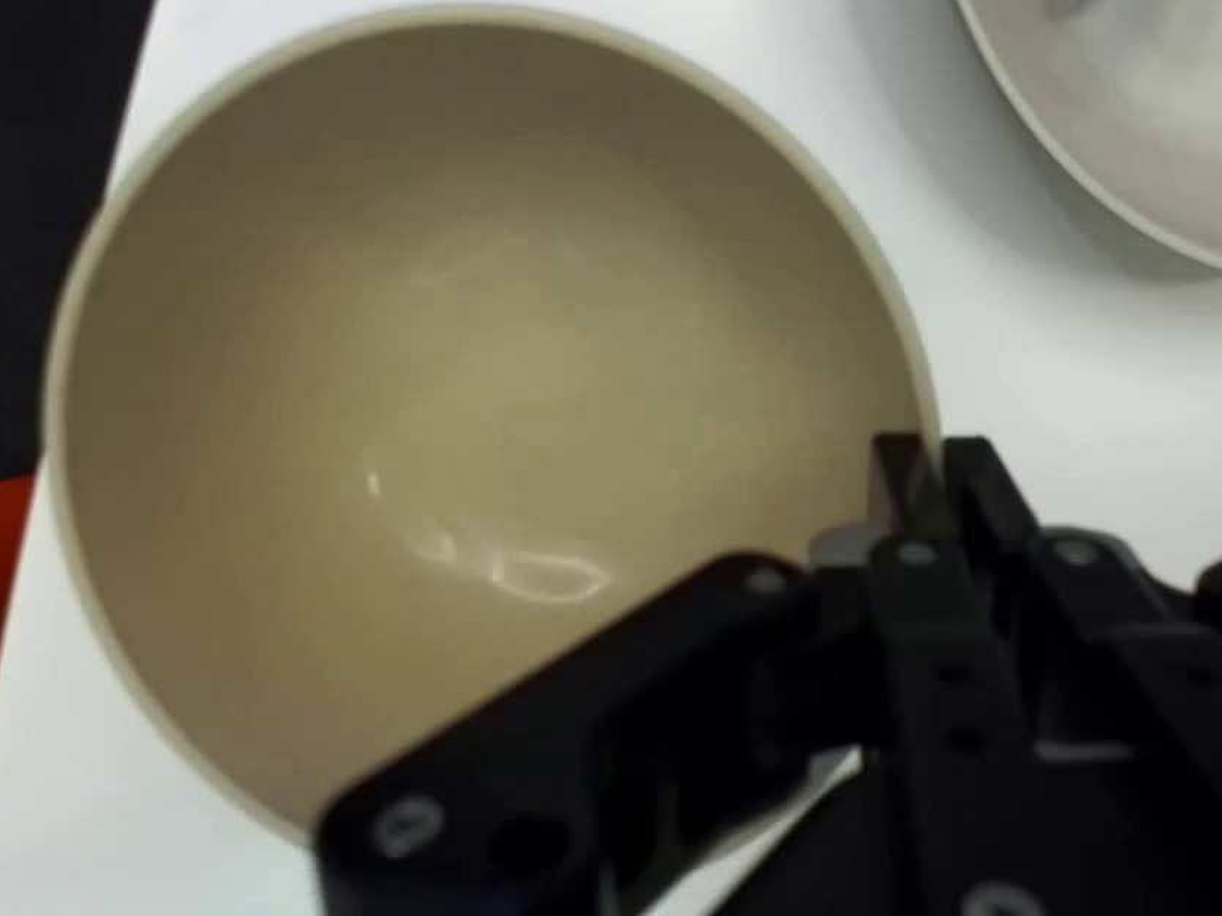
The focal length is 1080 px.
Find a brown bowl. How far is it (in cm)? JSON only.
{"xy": [461, 300], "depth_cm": 22.9}
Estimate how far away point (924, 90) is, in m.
0.272
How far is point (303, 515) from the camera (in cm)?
21.7
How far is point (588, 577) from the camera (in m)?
0.242
